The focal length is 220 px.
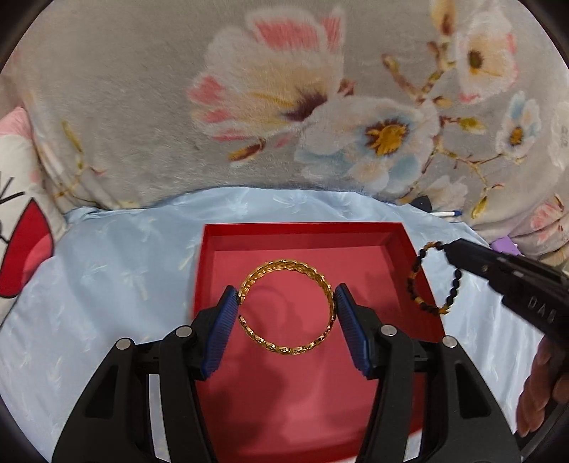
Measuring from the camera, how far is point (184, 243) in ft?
0.902

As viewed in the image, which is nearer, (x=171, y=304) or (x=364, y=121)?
(x=171, y=304)

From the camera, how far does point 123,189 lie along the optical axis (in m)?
0.295

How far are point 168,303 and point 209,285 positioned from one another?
57mm

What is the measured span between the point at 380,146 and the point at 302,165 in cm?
11.9

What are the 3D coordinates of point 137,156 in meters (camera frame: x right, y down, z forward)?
(-0.216, -0.109, 0.255)

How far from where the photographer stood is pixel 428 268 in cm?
27.2

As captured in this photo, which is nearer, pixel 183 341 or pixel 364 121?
pixel 183 341

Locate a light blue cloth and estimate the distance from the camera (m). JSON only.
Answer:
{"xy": [117, 256], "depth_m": 0.238}

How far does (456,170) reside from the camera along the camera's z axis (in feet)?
0.998

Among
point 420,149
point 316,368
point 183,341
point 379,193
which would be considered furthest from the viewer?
point 379,193

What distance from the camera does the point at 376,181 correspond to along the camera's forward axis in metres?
0.338

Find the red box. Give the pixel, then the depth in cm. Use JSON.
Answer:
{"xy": [401, 284], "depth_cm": 24.6}

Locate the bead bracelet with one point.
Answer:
(431, 281)

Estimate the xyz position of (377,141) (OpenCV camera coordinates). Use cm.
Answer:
(13.0, -12.6, 27.0)

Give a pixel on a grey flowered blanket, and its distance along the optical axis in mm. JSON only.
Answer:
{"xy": [284, 99], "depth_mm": 223}

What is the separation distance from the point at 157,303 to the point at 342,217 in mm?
282

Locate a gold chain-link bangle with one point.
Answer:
[288, 308]

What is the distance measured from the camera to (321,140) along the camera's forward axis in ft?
0.900

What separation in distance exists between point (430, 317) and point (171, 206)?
1.290 feet

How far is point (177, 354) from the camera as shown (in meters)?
0.061

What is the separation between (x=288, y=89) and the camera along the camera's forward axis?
21.2cm
